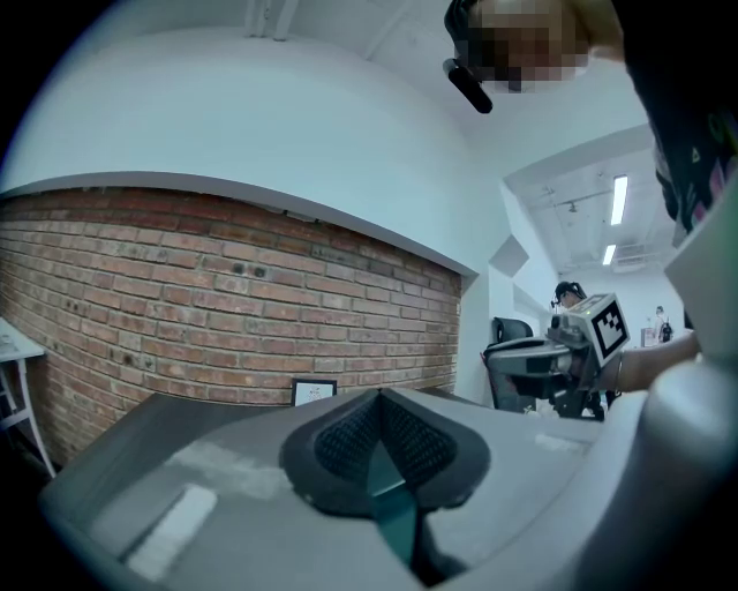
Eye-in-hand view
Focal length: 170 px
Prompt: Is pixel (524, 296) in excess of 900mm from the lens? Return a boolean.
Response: true

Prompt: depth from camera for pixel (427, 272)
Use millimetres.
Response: Looks like 881mm.

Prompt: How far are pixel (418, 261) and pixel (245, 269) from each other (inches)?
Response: I'd say 29in.

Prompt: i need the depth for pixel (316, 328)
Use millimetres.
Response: Close to 585mm.

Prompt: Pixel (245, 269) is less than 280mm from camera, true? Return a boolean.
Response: false

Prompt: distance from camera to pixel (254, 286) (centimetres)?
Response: 49cm.

